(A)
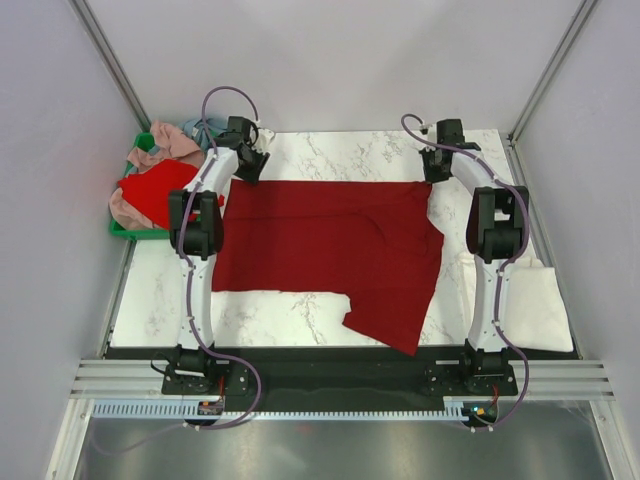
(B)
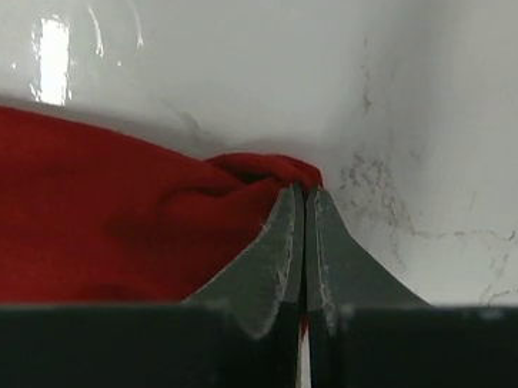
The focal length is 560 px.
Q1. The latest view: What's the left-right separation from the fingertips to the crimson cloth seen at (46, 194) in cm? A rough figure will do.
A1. 8 to the left

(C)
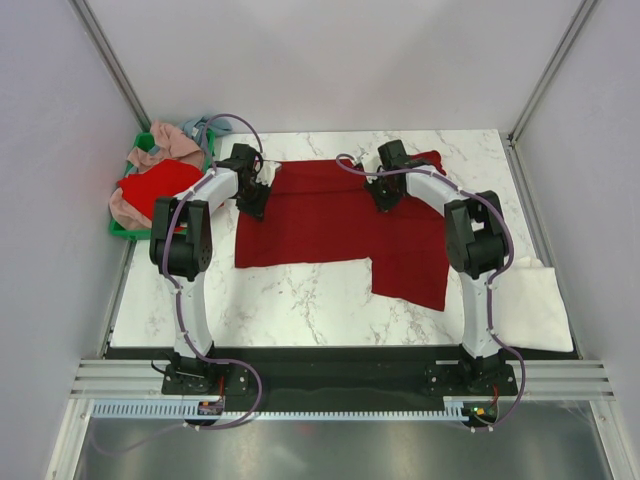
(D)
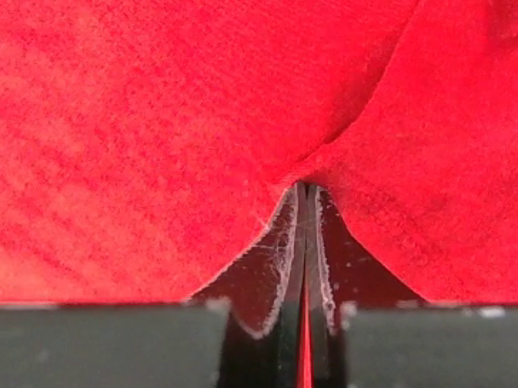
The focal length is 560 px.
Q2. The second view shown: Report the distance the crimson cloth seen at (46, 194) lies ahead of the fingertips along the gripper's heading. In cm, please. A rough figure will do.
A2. 1

